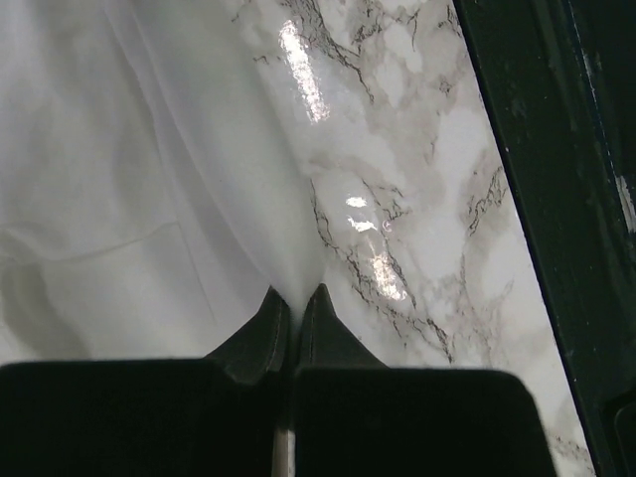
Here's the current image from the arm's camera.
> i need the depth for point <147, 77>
Close to 18.1 cm.
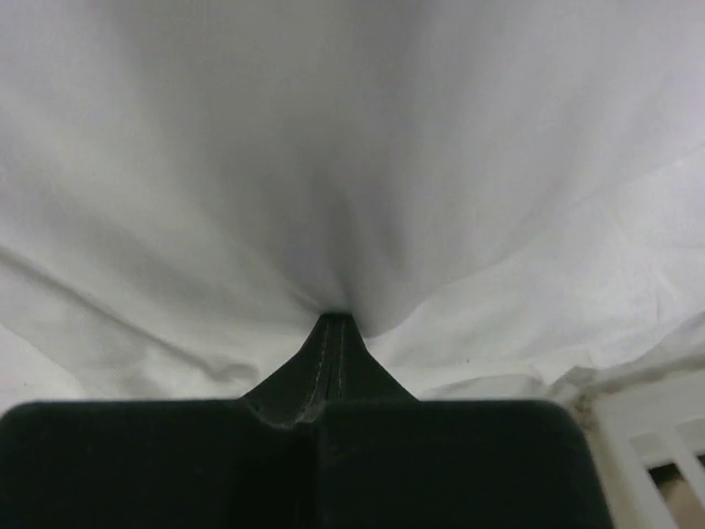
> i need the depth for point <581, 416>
Close to 24.2 cm.
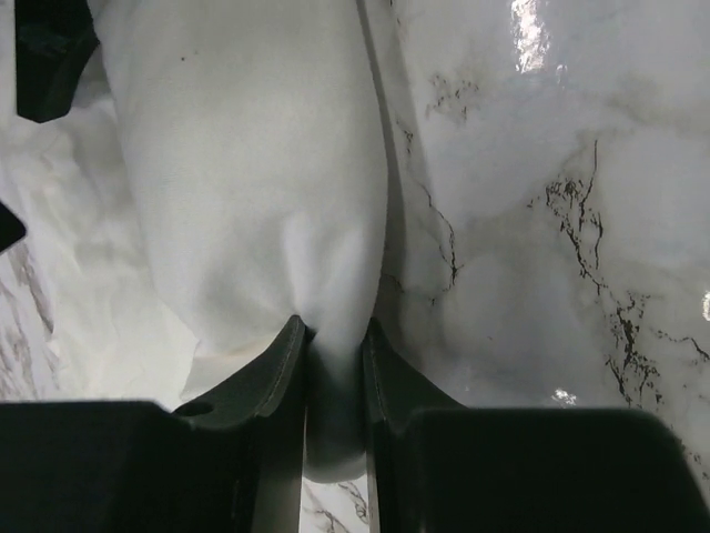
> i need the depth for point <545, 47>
Close to 10.9 cm.
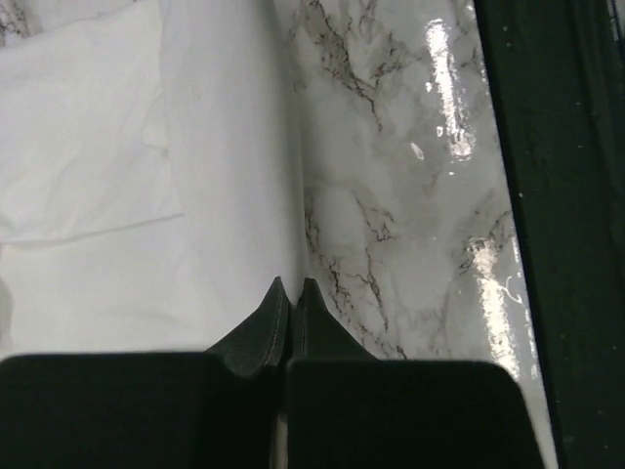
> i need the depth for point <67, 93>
Close to 24.8 cm.
